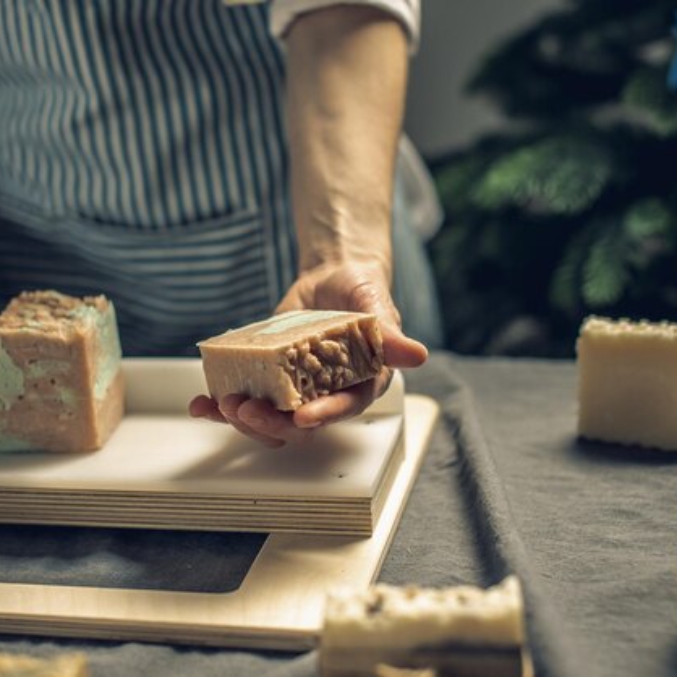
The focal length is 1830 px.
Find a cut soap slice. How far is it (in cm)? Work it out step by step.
Pixel: (293, 357)
Endpoints: (204, 370), (381, 345)
Size in the image = sqrt((381 - 204)^2 + (370 - 345)^2) = 179 px
True size ≈ 10.0 cm
Distance = focal length * true size / size in the image = 1830 * 10.0 / 179 = 102.2 cm
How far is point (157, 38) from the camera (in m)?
1.305
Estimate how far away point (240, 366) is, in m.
1.025
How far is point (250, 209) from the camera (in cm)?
135.0
